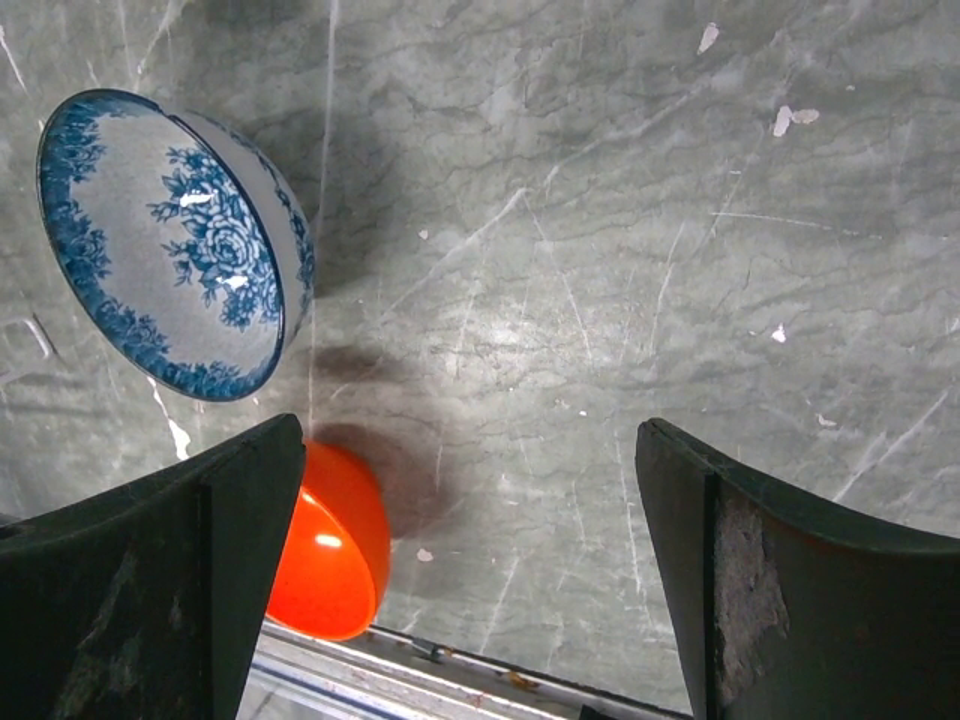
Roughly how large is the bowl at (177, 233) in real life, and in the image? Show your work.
Actual span ≈ 11.7 cm
Edge pixels: (38, 160), (302, 321)
Apparent span = √((302 - 38)² + (321 - 160)²) = 309 px
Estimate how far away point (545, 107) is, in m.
0.193
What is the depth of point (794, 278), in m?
0.186
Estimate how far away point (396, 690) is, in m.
0.403
